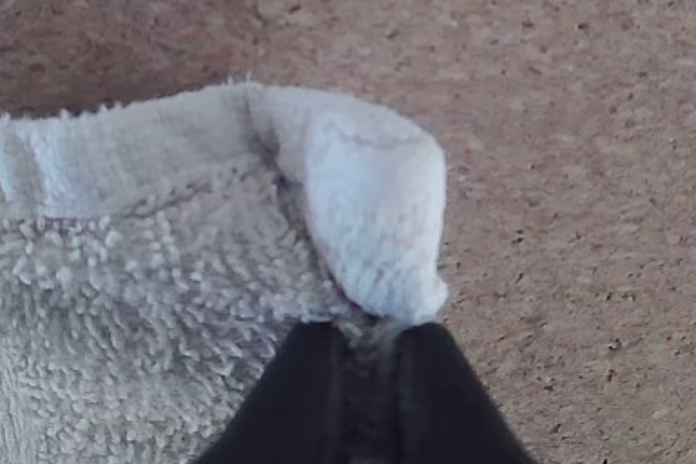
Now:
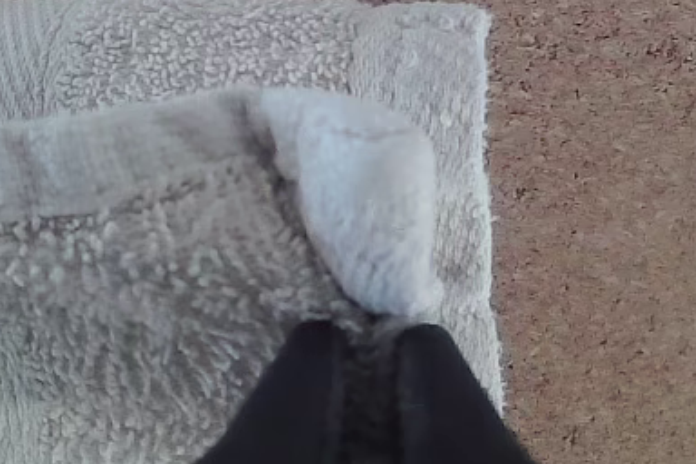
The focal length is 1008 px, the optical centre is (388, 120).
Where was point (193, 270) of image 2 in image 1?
moved
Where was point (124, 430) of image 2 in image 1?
moved
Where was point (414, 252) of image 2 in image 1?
moved
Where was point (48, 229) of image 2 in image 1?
moved
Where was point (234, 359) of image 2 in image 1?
moved
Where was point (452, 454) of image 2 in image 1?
on the gripper
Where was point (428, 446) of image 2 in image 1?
on the gripper
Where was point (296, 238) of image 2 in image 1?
moved
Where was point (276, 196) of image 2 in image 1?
moved
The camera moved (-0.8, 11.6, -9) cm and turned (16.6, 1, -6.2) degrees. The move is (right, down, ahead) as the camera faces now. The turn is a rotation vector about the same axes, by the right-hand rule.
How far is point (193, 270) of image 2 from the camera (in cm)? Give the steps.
Same point in image 1: it moved, so can't triangulate
Depth ≈ 10.4 cm
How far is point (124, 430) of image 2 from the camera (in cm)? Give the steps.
Same point in image 1: it moved, so can't triangulate
Depth ≈ 10.7 cm
